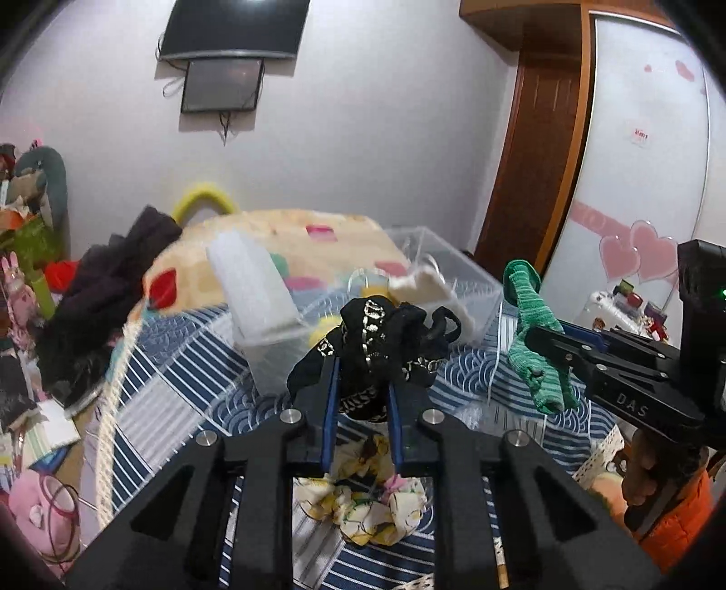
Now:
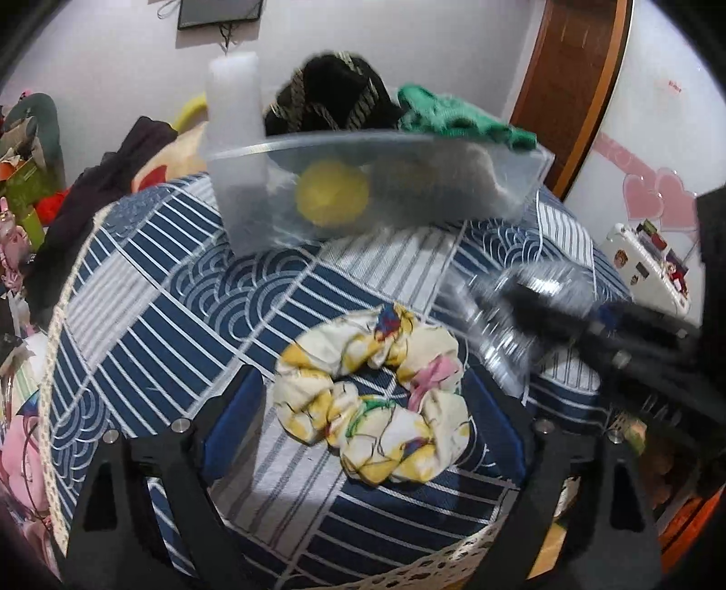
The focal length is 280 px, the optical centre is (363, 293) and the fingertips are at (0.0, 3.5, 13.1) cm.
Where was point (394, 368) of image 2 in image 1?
[374, 476]
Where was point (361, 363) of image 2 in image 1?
[352, 474]
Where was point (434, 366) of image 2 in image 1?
[393, 479]
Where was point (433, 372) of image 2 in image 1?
[393, 482]
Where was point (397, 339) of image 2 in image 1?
[375, 459]
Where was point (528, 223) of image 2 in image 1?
[488, 343]
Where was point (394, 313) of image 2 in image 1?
[372, 444]
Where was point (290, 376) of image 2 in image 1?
[308, 485]
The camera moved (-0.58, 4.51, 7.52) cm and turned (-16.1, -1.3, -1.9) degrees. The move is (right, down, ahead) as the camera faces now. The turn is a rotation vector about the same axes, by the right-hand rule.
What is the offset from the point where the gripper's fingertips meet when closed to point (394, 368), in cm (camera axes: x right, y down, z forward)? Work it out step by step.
In image 1: (374, 476)
Lens distortion: noticeable, but triangulation still works here
Corrected for the turn = (374, 476) rotated by (16.1, 1.3, 1.9) degrees = (375, 379)
Shift in x = 375 − 394 = -19 px
Pixels from centre = 375 − 363 = 12 px
Depth = (focal length × move right − pixels from centre × move ahead) ÷ shift = (280 × (-0.58) − 12 × 7.52) ÷ (-19) = (-162.4 − 90.24) ÷ (-19) = -252.64 ÷ (-19) = 13.3 cm
Right of the camera = (x − centre x) × depth ÷ focal length = (394 − 363) × 13.3 ÷ 280 = 1.5 cm
Down from the camera = (y − centre y) × depth ÷ focal length = (368 − 293) × 13.3 ÷ 280 = 3.6 cm
Offset = (right, down, depth) − fingertips = (1.5, 3.6, 13.3) − (0.0, 3.5, 13.1) = (1.5, 0.1, 0.2) cm
Between the fingers? yes
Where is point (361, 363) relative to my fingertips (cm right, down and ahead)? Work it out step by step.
In image 1: (352, 474)
Lens distortion: too large to triangulate
Estimated depth ≈ 12.2 cm
Right of the camera = (x − centre x) × depth ÷ focal length = (361 − 363) × 12.2 ÷ 280 = -0.1 cm
Down from the camera = (y − centre y) × depth ÷ focal length = (363 − 293) × 12.2 ÷ 280 = 3.0 cm
Offset = (right, down, depth) − fingertips = (-0.1, 3.0, 12.2) − (0.0, 3.5, 13.1) = (-0.1, -0.5, -0.9) cm
Between the fingers? yes
